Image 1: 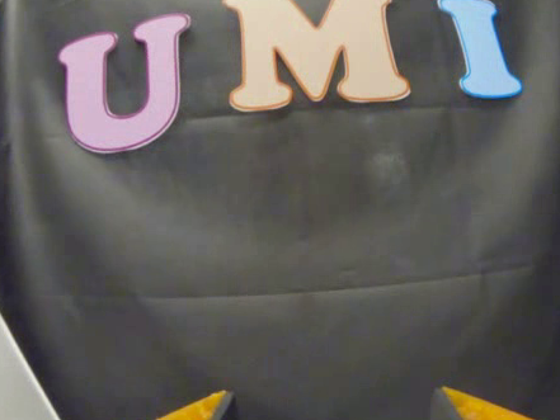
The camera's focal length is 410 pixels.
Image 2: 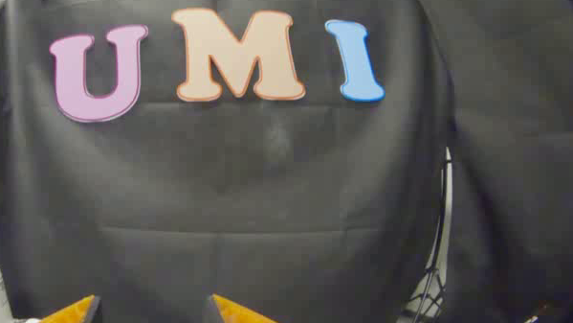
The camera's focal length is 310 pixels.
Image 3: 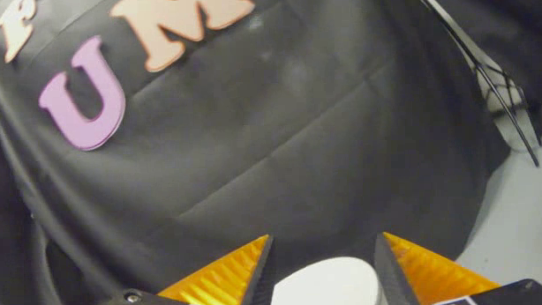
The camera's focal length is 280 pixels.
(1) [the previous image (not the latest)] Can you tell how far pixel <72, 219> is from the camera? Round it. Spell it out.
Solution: twenty-six inches
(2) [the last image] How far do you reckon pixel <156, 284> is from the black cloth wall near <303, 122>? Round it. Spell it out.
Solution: twenty-eight inches
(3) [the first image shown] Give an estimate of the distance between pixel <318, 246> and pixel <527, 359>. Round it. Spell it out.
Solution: twenty-one inches
